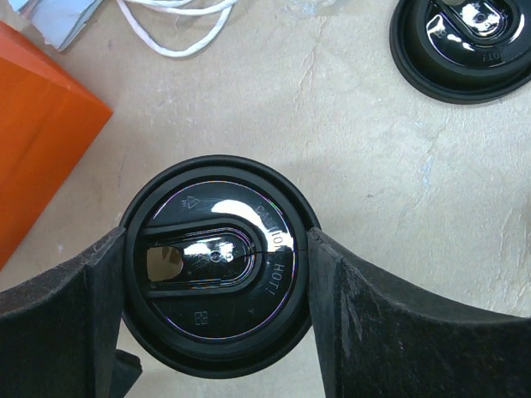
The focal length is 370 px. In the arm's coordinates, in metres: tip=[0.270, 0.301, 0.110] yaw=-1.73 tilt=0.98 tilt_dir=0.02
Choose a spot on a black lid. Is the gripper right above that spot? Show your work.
Black lid: pixel (218, 220)
Spot straight below the gripper: (217, 236)
Offset right in the image ≈ 0.002 m
Offset up in the image ≈ 0.006 m
Image right, in the arm's axes = (cos(yaw), sin(yaw)) = (cos(-1.73), sin(-1.73)) = (-0.159, -0.987)
Image up, in the arm's axes = (-sin(yaw), cos(yaw)) = (0.987, -0.159)
Move = offset right × image right + offset up × image up = 0.002 × (-0.159, -0.987) + 0.006 × (0.987, -0.159) = (0.006, -0.003) m
Goal = tip + move = (0.270, 0.301) + (0.006, -0.003) = (0.276, 0.298) m
Distance to move = √(0.006² + (-0.003)²) = 0.007 m
Lined up (within 0.02 m)? 0.007 < 0.02, so yes
